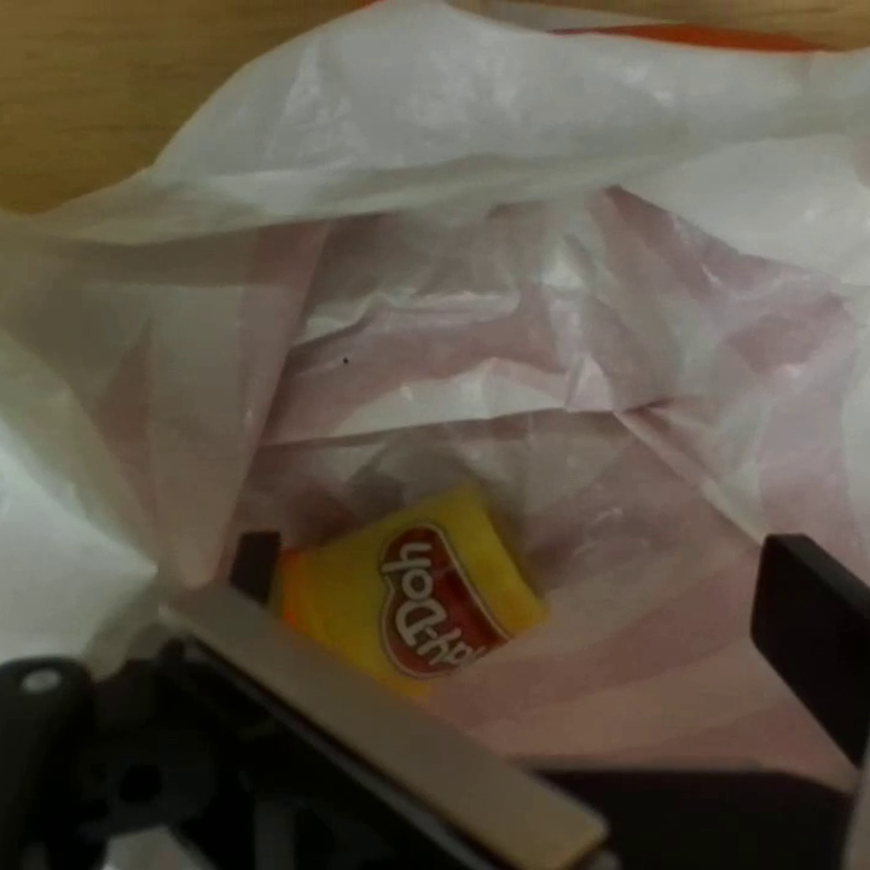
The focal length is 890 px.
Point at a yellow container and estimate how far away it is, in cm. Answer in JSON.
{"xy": [407, 593], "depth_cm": 19.6}
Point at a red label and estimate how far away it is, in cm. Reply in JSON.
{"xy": [440, 630], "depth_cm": 19.5}
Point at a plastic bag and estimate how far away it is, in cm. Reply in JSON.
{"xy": [686, 288], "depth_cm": 19.1}
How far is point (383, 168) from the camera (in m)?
0.15
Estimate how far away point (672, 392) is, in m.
0.19
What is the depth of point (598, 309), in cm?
18.1
